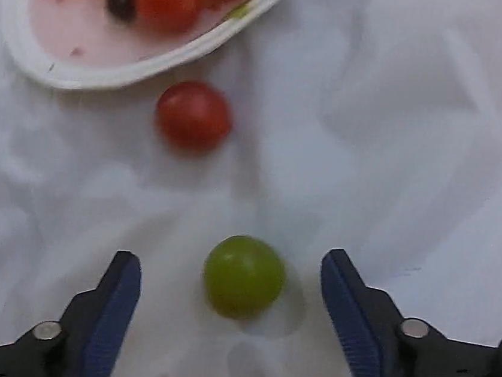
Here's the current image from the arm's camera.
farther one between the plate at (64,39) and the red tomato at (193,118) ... plate
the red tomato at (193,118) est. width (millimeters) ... 32
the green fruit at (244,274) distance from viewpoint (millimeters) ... 129
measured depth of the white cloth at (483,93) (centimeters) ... 12.1
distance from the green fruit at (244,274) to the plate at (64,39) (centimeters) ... 16.5
